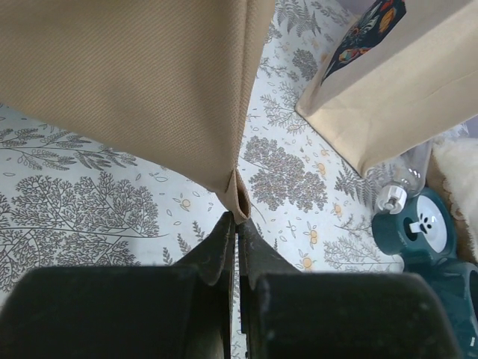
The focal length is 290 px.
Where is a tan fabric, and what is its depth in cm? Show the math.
Pixel: (150, 78)
Edge pixels: (22, 111), (246, 111)
Apparent size = 246 - 22 = 224 px
Real size ≈ 8.0 cm
Distance = focal length * real size / apparent size = 290 * 8.0 / 224 = 10.4 cm
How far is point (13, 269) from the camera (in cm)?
19.5
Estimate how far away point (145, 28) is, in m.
0.091
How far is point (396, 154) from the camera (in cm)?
38.1
